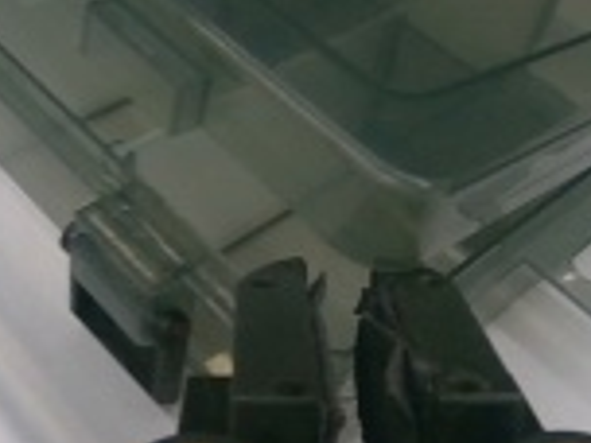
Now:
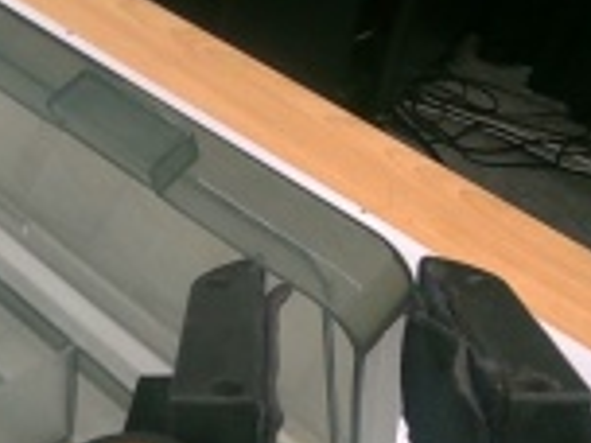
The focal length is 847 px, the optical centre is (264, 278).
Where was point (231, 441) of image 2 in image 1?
on the gripper
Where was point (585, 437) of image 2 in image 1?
on the gripper
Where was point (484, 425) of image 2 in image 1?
on the gripper
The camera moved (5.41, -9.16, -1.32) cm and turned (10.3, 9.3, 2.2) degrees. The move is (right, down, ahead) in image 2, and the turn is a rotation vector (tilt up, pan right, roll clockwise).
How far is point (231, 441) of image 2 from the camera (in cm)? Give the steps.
Same point in image 1: it moves with the camera, so can't triangulate
Estimated depth ≈ 7.5 cm
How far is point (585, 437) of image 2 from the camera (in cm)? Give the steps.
Same point in image 1: it moves with the camera, so can't triangulate
Estimated depth ≈ 7.4 cm
